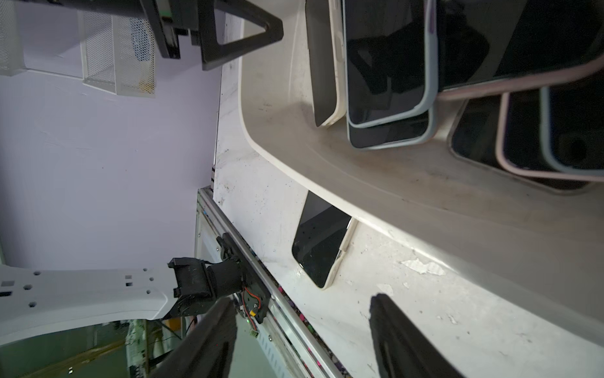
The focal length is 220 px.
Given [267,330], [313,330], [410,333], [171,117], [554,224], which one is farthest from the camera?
[171,117]

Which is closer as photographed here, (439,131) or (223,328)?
(223,328)

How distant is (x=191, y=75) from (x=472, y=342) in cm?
66.1

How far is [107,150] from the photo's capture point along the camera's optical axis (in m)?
0.492

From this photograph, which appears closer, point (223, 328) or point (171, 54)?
point (223, 328)

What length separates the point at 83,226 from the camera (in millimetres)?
519

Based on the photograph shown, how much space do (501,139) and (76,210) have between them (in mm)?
737

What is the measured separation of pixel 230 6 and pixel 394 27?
0.440ft

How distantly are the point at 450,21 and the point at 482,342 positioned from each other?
0.685ft

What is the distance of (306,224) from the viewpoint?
0.293 meters

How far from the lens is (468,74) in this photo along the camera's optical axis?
12.2cm

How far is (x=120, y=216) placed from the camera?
560mm

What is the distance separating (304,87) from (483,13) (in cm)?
19.9

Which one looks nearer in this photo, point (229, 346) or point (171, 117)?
point (229, 346)

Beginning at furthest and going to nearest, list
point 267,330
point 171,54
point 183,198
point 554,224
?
point 183,198 → point 267,330 → point 171,54 → point 554,224

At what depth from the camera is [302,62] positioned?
282 mm

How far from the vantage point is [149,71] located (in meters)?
0.386

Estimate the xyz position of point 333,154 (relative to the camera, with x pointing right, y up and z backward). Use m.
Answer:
(0.034, 0.036, -0.237)

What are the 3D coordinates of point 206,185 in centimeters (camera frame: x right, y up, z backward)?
(-29.2, 1.2, -67.3)

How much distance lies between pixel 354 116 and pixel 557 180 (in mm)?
129

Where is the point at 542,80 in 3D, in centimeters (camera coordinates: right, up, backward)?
(11.3, 4.7, -10.1)

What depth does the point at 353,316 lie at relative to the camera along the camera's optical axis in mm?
258

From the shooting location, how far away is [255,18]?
0.619ft
